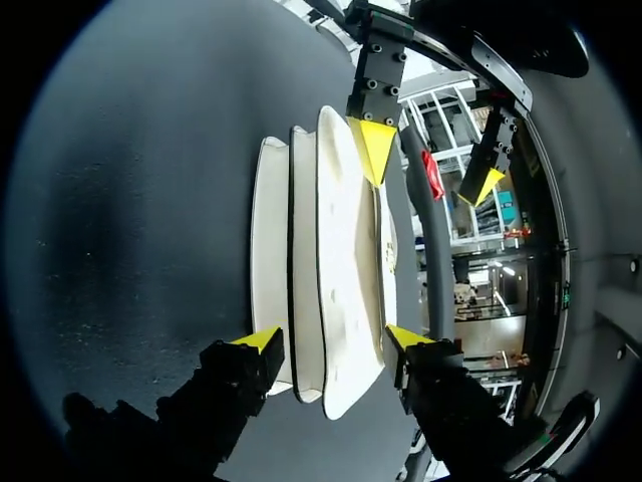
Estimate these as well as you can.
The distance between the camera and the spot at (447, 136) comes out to 2.805 m.
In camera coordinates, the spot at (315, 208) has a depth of 0.116 m.
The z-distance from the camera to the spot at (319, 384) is 0.101 m.
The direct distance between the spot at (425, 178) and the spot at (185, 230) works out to 1.046 m.
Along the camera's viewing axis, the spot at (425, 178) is 0.929 m out.
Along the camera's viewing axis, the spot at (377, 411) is 0.260 m out.
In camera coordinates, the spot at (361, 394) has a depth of 0.125 m.
